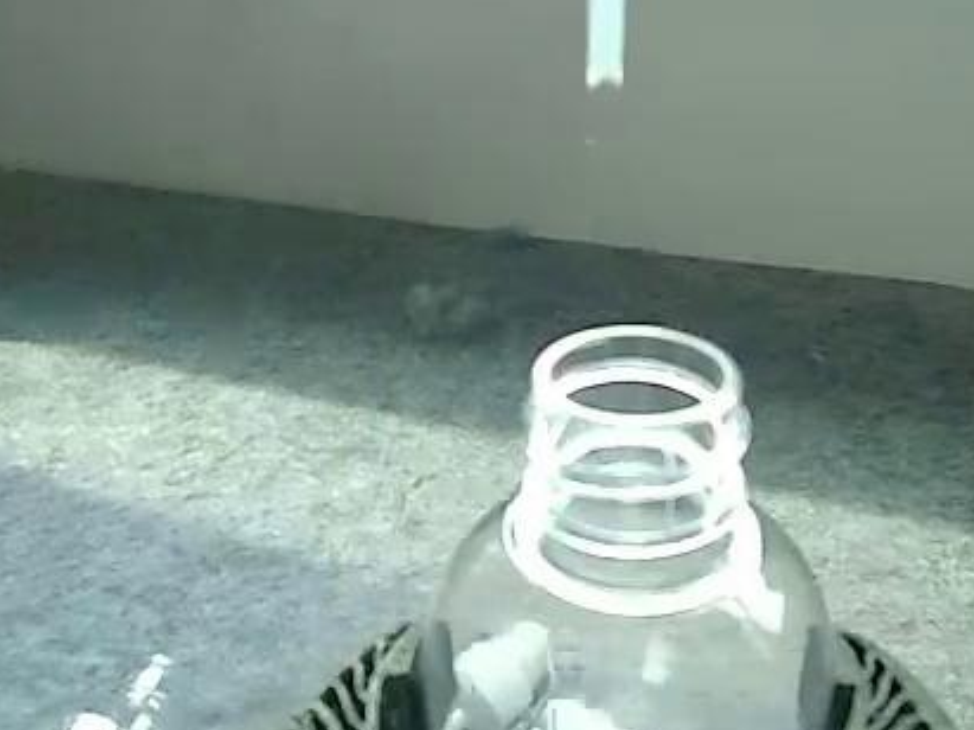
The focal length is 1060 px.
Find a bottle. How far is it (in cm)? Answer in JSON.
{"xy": [629, 610], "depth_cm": 10.7}
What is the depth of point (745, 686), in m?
0.110
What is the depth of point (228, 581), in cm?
32.4
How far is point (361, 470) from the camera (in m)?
0.366
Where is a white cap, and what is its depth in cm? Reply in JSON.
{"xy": [503, 669], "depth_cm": 11.0}
